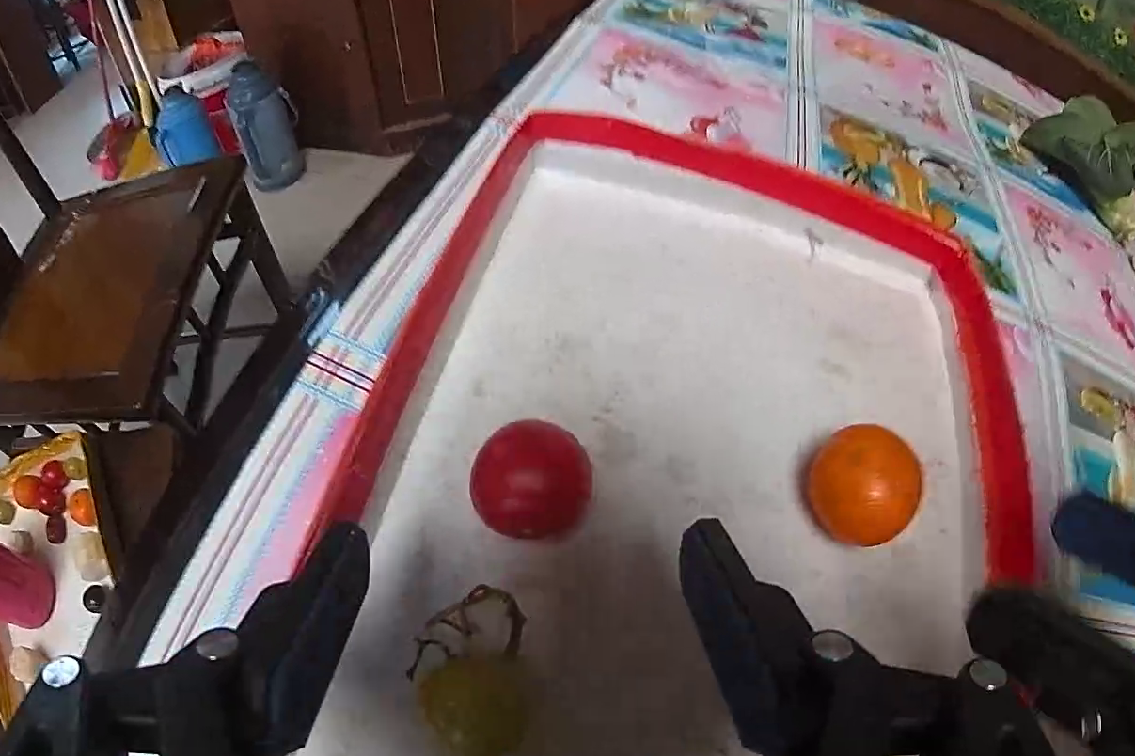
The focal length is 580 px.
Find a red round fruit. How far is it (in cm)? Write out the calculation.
Position in the image: (531, 478)
Opposite edges: (469, 480), (592, 480)
Size in pixels = 592 - 469 = 123 px
Actual size ≈ 3.1 cm
Depth = focal length * actual size / size in pixels = 580 * 3.1 / 123 = 14.6 cm
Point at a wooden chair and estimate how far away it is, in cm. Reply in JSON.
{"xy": [90, 294], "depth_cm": 57.4}
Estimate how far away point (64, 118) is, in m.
1.89
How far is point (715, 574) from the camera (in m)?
0.10
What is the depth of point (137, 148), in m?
1.46
